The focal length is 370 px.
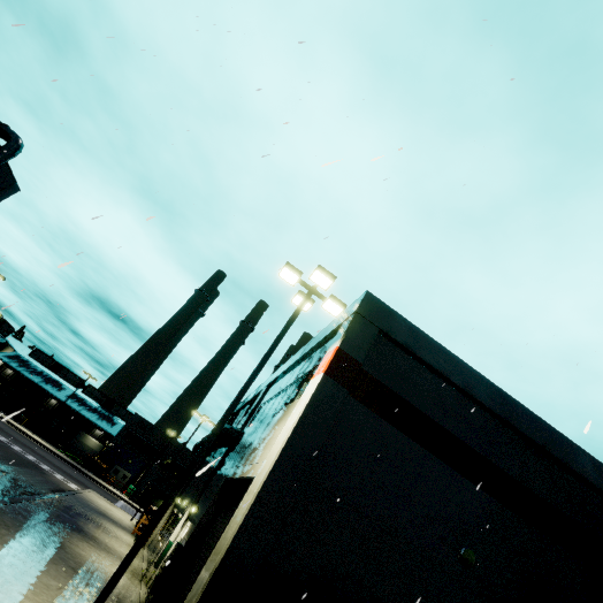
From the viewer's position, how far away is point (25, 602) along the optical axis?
322 inches

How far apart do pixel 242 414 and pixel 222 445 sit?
6.83 metres

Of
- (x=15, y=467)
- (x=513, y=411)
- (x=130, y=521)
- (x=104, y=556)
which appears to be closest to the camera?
(x=513, y=411)

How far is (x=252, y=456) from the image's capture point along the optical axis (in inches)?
525

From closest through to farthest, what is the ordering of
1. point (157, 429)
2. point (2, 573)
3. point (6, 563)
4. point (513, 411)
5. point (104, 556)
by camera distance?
point (2, 573) < point (6, 563) < point (513, 411) < point (104, 556) < point (157, 429)

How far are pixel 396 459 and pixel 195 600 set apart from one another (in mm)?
5922

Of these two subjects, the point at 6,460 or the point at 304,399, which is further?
the point at 6,460

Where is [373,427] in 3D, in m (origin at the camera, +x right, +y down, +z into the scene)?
(2.16, 3.72, 10.90)

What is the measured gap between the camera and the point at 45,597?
8.94 metres

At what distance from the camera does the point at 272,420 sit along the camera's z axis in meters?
14.4

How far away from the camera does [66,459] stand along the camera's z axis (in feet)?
160

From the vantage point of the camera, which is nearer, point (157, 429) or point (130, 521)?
point (130, 521)

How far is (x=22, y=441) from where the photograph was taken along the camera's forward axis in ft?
131

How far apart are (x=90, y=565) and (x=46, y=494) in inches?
351

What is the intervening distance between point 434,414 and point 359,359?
3.08 m

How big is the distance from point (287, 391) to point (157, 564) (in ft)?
29.3

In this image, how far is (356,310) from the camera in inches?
476

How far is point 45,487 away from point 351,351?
2355 centimetres

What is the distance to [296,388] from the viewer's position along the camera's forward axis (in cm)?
1494

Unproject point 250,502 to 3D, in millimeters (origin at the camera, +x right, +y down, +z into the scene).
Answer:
(-1171, 4746, 8900)

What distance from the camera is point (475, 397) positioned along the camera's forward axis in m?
12.3

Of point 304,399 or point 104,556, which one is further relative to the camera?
point 104,556

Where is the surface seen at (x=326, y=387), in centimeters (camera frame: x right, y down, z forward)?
(75, 249, 1068)
